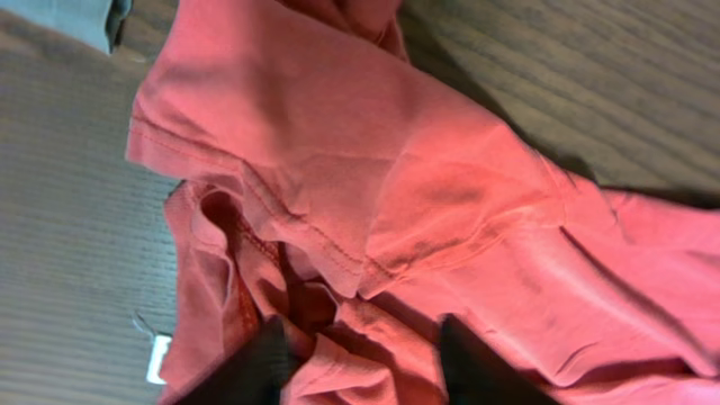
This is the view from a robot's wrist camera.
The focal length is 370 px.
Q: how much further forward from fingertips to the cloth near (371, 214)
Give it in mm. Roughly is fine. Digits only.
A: 73
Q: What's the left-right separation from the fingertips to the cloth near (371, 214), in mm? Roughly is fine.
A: right: 5
